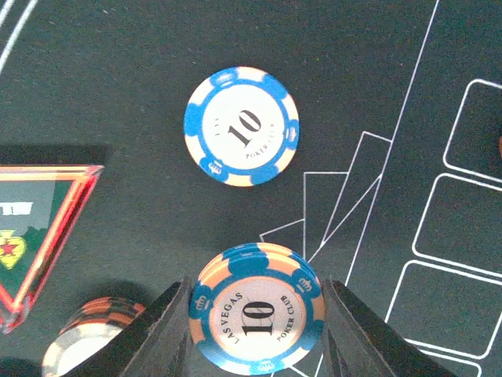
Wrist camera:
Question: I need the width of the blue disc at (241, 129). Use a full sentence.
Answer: To grasp the blue disc at (241, 129), the gripper must open about 39 millimetres.

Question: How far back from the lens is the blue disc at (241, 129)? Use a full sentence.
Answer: The range from the camera to the blue disc at (241, 129) is 105 millimetres.

